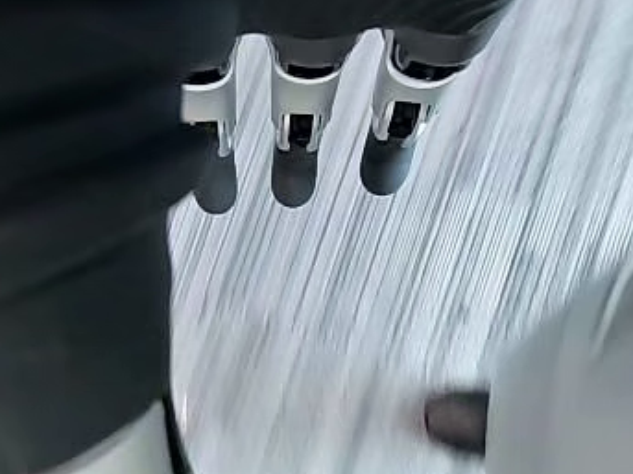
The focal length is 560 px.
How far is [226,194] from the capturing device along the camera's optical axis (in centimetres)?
17.1

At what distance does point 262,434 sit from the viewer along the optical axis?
0.59m

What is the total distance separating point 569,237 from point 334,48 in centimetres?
48.5

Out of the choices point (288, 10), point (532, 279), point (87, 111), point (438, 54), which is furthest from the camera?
point (532, 279)

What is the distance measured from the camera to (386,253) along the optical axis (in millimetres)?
582

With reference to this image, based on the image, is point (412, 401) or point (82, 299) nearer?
point (82, 299)

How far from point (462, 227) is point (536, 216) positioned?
2.61 inches

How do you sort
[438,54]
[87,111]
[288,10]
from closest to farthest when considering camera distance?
[87,111], [288,10], [438,54]

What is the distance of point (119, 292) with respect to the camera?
0.197 ft

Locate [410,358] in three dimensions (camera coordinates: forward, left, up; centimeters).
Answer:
(56.3, -9.0, -12.0)

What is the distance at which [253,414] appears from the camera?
59.7 centimetres

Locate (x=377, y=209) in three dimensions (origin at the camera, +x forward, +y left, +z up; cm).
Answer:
(59.2, -6.1, 2.8)

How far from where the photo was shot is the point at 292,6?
80 mm

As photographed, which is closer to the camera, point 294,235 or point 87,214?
point 87,214

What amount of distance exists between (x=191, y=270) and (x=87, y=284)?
0.59 metres

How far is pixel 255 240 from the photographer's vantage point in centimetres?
61.6

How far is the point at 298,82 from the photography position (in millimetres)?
147

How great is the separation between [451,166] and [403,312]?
153 millimetres

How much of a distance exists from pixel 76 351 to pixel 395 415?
1.751 feet

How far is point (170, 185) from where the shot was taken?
60mm

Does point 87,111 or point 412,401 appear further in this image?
point 412,401

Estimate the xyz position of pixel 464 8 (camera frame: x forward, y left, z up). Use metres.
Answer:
(0.090, -0.022, 0.035)

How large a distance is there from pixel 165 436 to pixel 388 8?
0.07m
